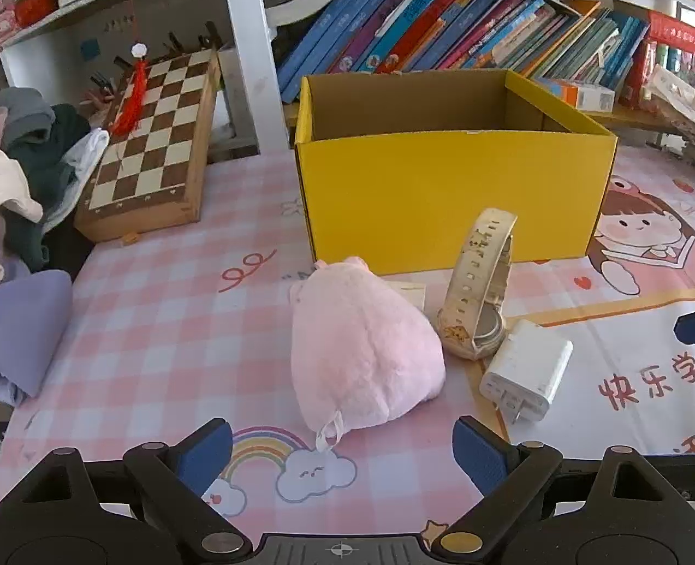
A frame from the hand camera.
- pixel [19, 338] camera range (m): 0.251
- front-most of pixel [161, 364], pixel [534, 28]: pixel [161, 364]
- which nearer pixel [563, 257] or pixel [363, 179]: pixel [363, 179]
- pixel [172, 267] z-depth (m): 0.361
